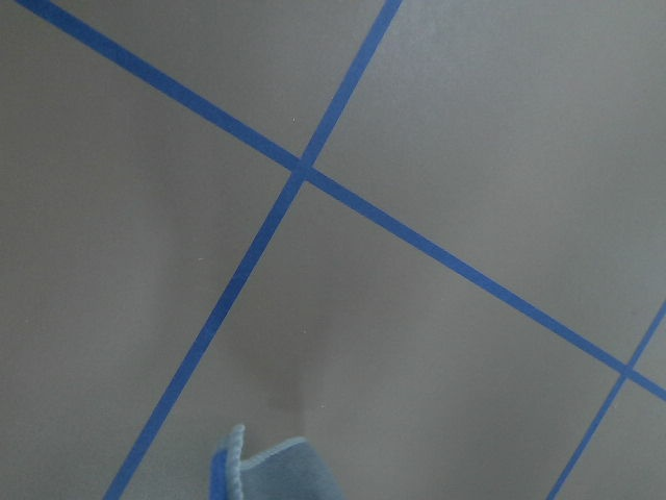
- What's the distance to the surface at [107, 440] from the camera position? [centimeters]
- That's 32.1 cm.
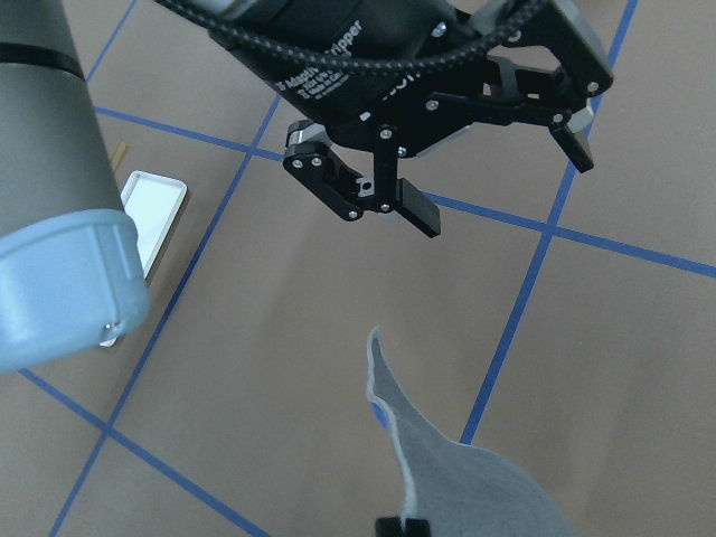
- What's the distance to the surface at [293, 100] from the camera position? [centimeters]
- That's 21.1 cm.
